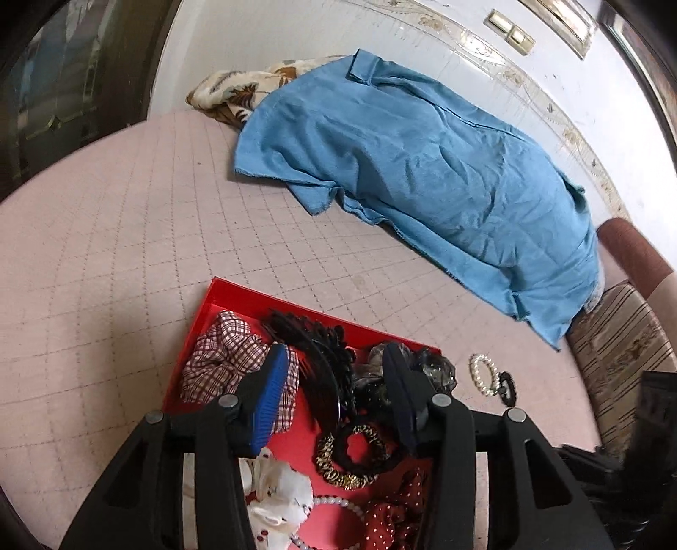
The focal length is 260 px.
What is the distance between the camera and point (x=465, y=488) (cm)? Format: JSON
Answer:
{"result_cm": 3.9}
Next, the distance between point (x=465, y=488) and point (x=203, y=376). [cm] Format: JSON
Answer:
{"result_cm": 15.0}
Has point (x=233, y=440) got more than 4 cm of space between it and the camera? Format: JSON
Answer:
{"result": true}
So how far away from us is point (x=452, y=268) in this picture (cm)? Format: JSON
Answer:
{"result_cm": 48.2}
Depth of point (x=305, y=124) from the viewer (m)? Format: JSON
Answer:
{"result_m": 0.400}
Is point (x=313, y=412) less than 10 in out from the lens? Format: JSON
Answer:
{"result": true}
